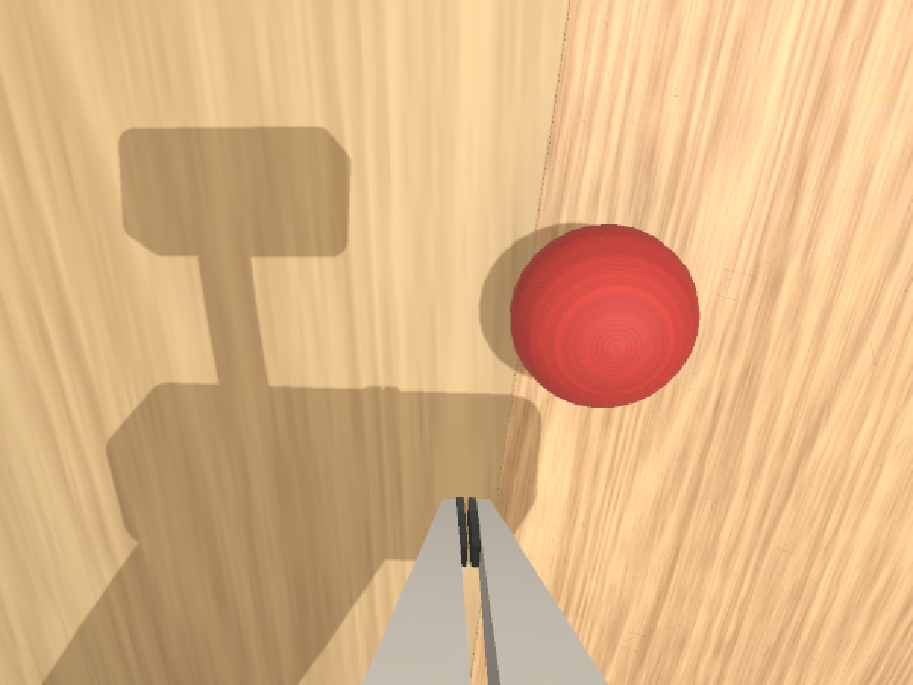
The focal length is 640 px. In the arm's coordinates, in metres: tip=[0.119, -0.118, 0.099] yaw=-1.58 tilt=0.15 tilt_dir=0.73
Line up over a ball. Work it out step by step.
Ball: pixel (604, 315)
Going straight down, the gripper lands at: (478, 339)
Offset right in the image ≈ 0.035 m
Offset up in the image ≈ 0.029 m
Image right, in the arm's axes = (cos(yaw), sin(yaw)) = (cos(-1.58), sin(-1.58)) = (-0.009, -1.000)
Image up, in the arm's axes = (-sin(yaw), cos(yaw)) = (1.000, -0.009)
Move = offset right × image right + offset up × image up = 0.035 × (-0.009, -1.000) + 0.029 × (1.000, -0.009) = (0.029, -0.035) m
Goal = tip + move = (0.119, -0.118) + (0.029, -0.035) = (0.148, -0.153) m
Distance to move = √(0.029² + (-0.035)²) = 0.045 m
Lined up already (within 0.02 m)? 0.045 ≥ 0.02, so no
